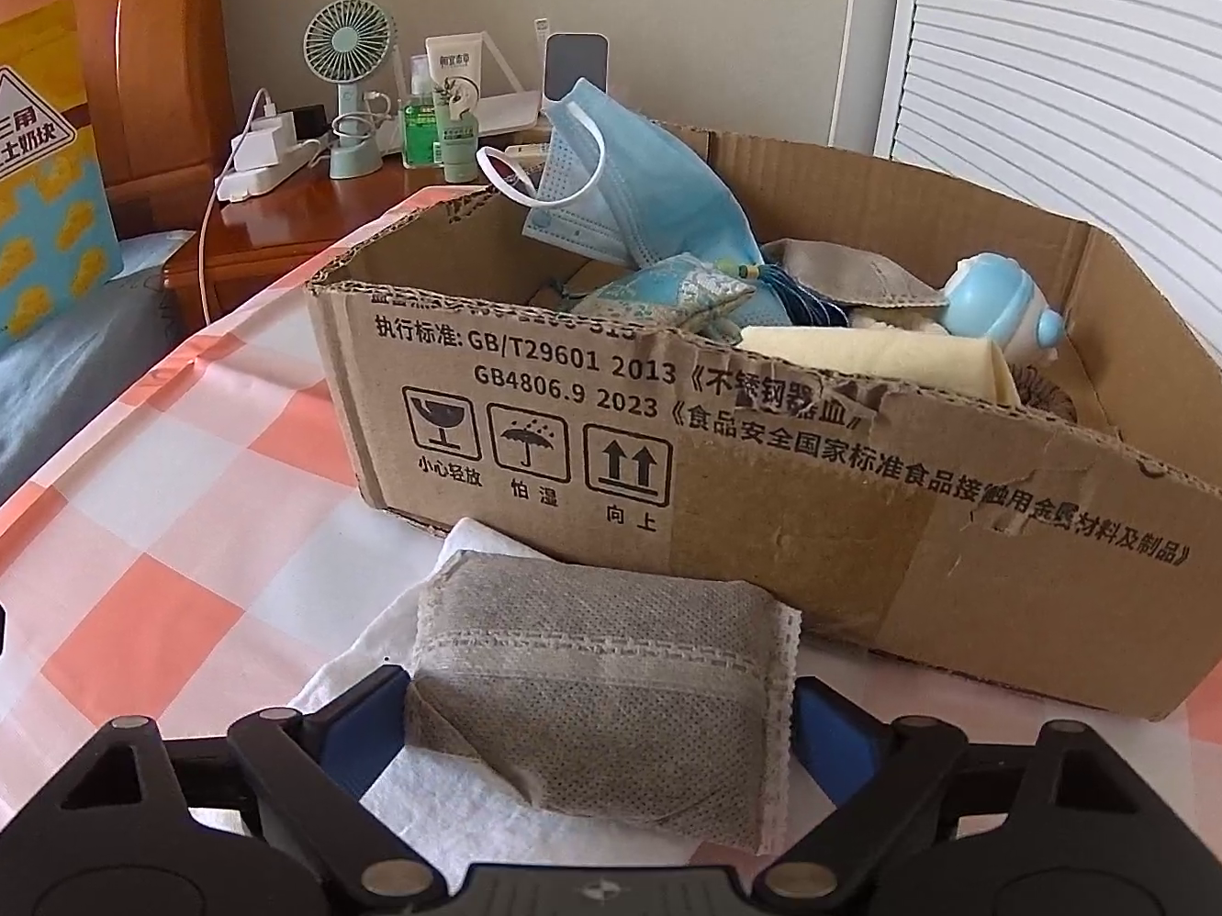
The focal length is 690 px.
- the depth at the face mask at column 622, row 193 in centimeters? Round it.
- Approx. 23 cm.
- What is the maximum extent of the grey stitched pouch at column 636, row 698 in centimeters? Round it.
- Approx. 8 cm.
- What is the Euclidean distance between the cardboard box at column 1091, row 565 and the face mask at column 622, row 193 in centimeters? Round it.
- Approx. 20 cm.
